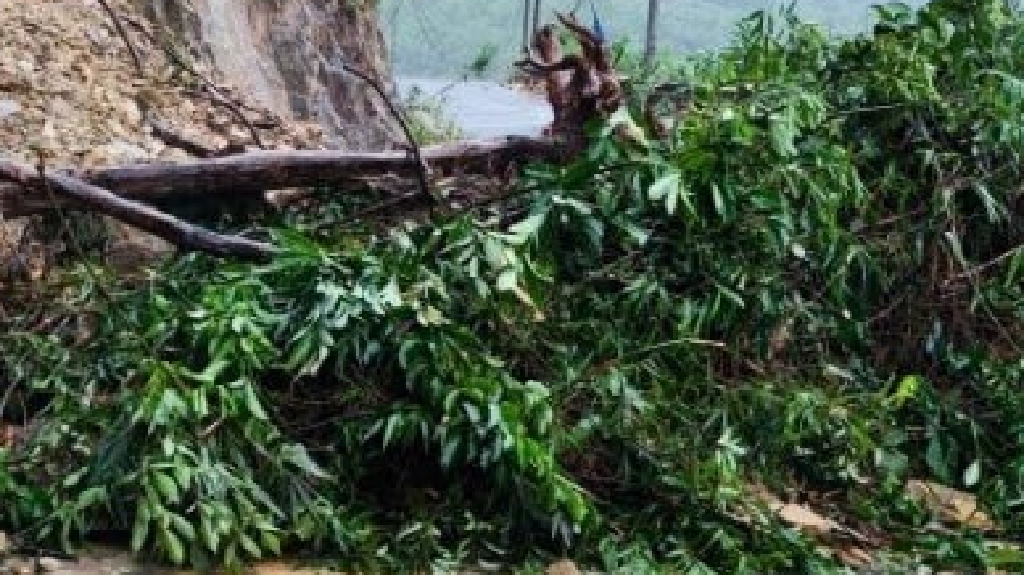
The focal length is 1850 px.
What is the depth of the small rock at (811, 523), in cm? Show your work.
Edges: (779, 504), (833, 535)
True span: about 21.1 cm
Apparent span = sqrt((833 - 779)^2 + (535 - 504)^2) = 62 px
Distance from the camera = focal length * true span / apparent span = 1850 * 21.1 / 62 = 629.6 cm
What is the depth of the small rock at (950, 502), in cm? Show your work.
Edges: (906, 494), (992, 520)
True span: about 32.1 cm
Apparent span = sqrt((992 - 906)^2 + (520 - 494)^2) = 90 px
Distance from the camera = focal length * true span / apparent span = 1850 * 32.1 / 90 = 659.8 cm
